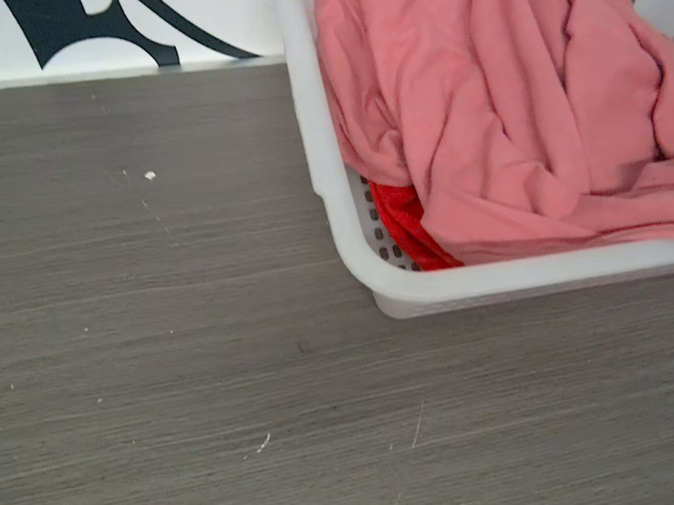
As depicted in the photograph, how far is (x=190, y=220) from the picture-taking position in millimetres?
343

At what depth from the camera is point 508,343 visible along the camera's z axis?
0.300 meters

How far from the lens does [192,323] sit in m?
0.301

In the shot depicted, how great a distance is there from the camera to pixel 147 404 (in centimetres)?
27.3

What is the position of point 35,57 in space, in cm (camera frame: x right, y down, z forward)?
(-25.6, -15.3, 41.9)

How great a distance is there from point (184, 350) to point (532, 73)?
265 mm

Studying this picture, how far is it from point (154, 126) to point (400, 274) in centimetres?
27.5

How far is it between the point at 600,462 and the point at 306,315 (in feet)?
0.645

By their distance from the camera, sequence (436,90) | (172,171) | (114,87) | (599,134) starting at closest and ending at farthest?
(599,134)
(436,90)
(172,171)
(114,87)

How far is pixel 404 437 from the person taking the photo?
26.7cm

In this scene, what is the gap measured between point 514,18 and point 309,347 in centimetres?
23.2

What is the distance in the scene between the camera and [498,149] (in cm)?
27.8

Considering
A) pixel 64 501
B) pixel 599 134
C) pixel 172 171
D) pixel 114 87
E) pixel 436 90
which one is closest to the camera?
pixel 64 501

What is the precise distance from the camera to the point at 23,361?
0.935ft

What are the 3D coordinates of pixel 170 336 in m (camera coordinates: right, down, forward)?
(-0.106, 0.051, 0.296)

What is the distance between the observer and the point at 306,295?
12.34 inches

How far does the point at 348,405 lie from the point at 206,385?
0.087 m

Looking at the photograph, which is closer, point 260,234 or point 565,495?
point 565,495

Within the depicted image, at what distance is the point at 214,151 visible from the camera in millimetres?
379

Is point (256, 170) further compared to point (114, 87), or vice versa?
point (114, 87)

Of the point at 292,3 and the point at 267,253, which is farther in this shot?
the point at 267,253

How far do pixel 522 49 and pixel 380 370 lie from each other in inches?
8.04

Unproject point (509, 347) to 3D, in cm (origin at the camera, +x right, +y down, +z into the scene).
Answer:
(11.2, 5.9, 29.8)
